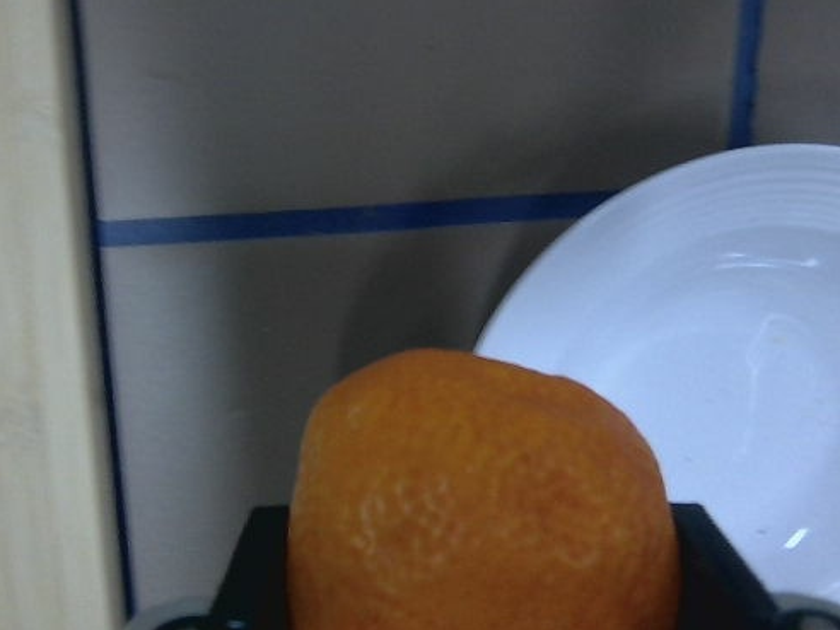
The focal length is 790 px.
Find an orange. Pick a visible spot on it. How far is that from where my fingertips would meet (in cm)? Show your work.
Where the fingertips would meet: pixel (470, 540), depth ≈ 16.0 cm
Orange: pixel (482, 511), depth ≈ 12.8 cm
Ahead = object depth - fingertip depth = 12.8 - 16.0 = -3.2 cm
Right of the fingertips ≈ 0.0 cm
Down from the fingertips ≈ -1.6 cm
Total distance = sqrt(ahead^2 + right^2 + down^2) = sqrt((-3.2)^2 + 0.0^2 + (-1.6)^2) = 3.6 cm
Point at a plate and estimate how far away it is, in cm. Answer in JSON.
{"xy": [752, 301], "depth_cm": 30.6}
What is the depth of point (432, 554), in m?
0.127
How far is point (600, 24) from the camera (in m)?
0.282
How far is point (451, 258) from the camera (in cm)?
29.7
